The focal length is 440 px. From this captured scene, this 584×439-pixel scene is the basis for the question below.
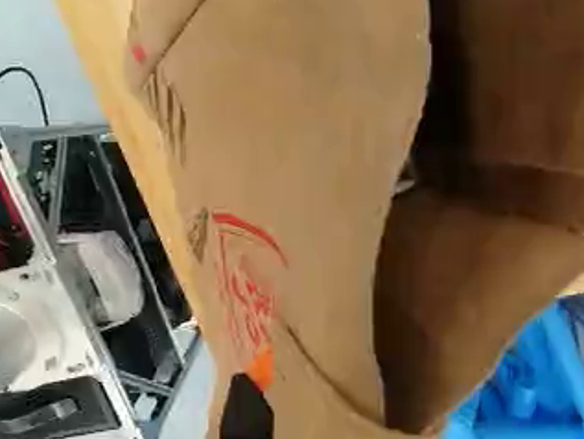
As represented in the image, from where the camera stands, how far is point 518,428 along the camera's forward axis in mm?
958

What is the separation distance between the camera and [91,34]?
40.0cm

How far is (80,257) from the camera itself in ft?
2.439

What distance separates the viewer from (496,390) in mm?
1068

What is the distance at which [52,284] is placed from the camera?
2.075 ft

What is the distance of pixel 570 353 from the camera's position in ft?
3.116

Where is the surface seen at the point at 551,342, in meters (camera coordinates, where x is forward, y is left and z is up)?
(0.960, -0.586, -0.277)

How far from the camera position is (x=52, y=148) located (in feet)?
2.342

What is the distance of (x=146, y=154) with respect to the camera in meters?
0.422

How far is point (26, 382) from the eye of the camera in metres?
0.666

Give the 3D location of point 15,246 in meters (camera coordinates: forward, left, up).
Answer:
(0.864, 0.543, -0.055)

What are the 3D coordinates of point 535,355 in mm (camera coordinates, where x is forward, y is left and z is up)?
(1031, -592, -330)
